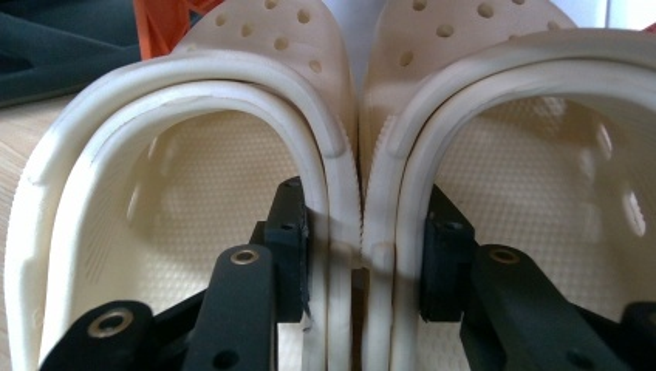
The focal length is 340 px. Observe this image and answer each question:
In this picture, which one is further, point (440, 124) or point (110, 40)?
point (110, 40)

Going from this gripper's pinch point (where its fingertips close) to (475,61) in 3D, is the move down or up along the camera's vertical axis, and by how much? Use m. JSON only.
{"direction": "up", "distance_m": 0.034}

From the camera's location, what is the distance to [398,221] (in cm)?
8.3

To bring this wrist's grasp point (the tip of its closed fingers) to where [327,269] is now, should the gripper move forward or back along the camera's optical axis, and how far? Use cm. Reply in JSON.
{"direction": "back", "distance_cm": 2.6}

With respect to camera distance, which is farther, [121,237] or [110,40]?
[110,40]

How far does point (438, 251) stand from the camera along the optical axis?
75mm

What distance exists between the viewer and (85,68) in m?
0.23

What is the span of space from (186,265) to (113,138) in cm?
8.9

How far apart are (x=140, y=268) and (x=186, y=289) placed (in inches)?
1.00

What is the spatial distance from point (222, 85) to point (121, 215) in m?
0.09

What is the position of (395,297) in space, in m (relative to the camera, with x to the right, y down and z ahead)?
(0.017, 0.028, 0.085)

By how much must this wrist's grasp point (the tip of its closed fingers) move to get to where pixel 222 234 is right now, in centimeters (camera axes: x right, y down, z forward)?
(-6.2, 1.8, 5.8)

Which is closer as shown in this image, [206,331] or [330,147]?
[206,331]

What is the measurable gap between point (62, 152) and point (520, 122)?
0.17 meters

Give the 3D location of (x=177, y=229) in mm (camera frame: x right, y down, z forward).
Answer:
(-75, 22, 168)

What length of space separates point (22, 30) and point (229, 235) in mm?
211

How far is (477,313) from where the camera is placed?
0.223ft

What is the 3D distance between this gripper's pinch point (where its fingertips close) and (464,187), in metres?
0.06

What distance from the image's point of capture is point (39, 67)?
0.23 meters

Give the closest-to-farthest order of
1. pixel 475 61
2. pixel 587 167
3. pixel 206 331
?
pixel 206 331 < pixel 475 61 < pixel 587 167

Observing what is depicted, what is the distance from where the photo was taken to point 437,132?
7.7cm

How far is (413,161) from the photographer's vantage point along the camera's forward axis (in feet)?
0.26

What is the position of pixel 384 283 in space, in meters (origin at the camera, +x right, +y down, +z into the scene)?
(0.014, 0.024, 0.083)

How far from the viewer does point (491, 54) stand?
72 mm

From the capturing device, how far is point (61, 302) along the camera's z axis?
0.10 metres

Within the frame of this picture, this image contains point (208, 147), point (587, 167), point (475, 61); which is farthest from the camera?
point (208, 147)
